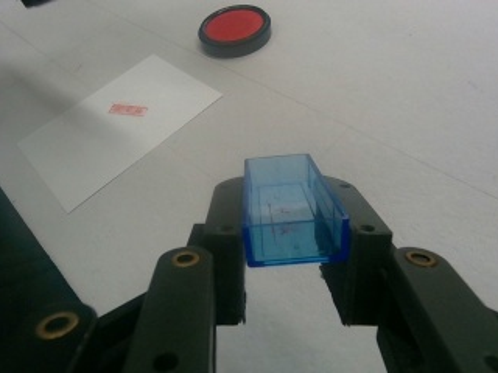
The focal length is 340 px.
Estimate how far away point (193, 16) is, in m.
0.360
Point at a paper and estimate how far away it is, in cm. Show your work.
Location: (95, 140)
Edges: (43, 177), (186, 74)
Apparent size = sqrt((186 - 43)**2 + (177 - 74)**2) = 176 px
Actual size ~ 14.4 cm
Depth = focal length * actual size / apparent size = 340 * 14.4 / 176 = 27.8 cm
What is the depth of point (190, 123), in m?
0.265
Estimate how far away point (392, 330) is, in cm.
7.0
